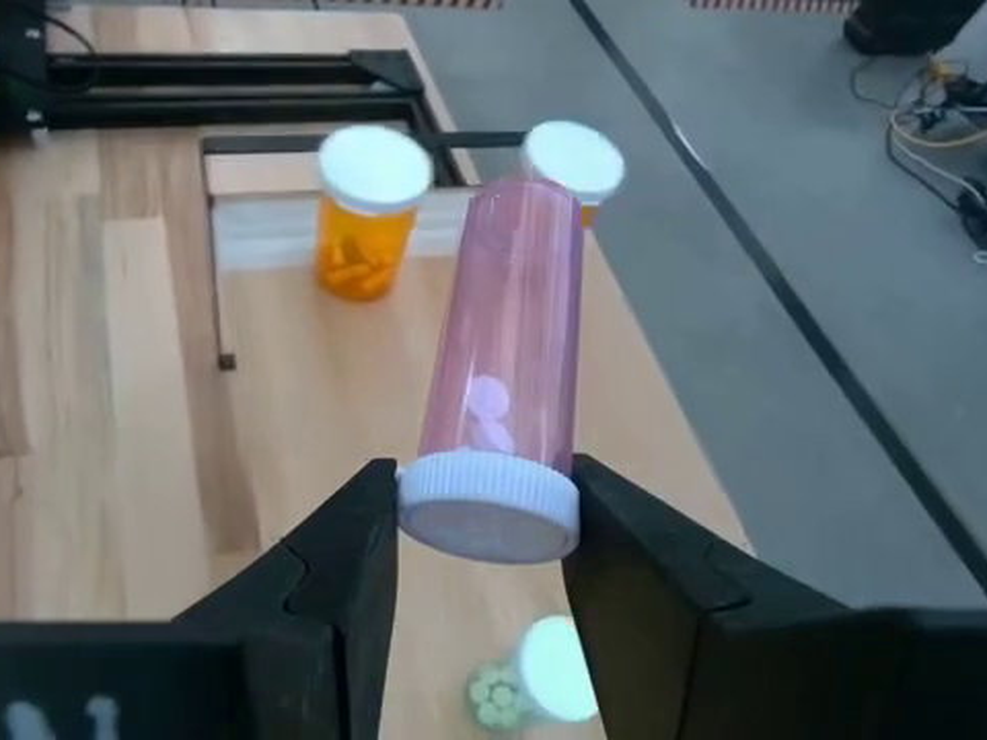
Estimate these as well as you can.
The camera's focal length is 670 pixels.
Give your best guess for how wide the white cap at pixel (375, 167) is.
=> 0.045 m
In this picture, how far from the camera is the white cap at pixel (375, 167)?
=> 0.261 m
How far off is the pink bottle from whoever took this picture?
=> 0.087 m
